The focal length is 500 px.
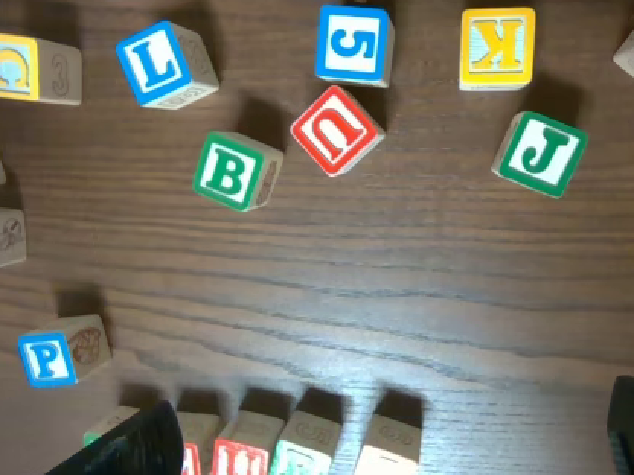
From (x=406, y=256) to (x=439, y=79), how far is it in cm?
9.0

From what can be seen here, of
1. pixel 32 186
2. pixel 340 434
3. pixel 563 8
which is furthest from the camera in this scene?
pixel 32 186

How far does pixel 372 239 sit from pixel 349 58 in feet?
0.299

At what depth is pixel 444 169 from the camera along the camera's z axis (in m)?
0.244

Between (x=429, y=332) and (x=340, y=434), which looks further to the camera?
(x=340, y=434)

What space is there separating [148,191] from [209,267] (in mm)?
54

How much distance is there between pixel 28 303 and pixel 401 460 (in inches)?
9.52

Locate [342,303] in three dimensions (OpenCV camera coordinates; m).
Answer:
(0.015, 0.036, 0.271)

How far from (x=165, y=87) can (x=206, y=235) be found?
0.266 feet

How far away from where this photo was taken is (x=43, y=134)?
0.297 metres

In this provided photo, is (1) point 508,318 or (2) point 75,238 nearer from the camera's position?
(1) point 508,318

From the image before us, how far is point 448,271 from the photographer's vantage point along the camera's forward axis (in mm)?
252

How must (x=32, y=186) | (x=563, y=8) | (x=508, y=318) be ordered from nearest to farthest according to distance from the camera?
(x=563, y=8), (x=508, y=318), (x=32, y=186)

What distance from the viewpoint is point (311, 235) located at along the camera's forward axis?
26.8cm

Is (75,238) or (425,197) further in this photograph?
(75,238)

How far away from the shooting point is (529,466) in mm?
260

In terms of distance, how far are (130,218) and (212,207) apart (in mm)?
50

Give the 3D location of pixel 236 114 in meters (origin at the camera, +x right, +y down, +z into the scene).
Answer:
(-0.040, -0.064, 0.266)

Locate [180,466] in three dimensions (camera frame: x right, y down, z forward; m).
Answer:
(-0.026, 0.045, 0.099)

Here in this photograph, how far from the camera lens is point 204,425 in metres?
0.295

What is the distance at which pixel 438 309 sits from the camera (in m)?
0.257

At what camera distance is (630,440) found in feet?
0.264

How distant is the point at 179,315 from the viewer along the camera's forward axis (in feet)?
0.978
